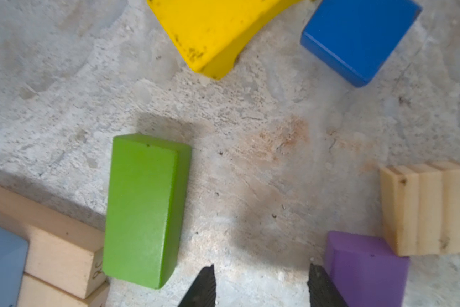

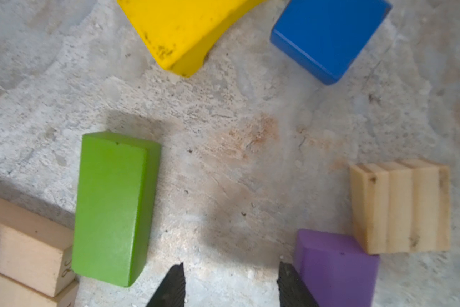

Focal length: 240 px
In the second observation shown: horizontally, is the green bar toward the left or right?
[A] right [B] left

[B] left

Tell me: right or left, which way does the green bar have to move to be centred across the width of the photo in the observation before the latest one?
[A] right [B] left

[A] right

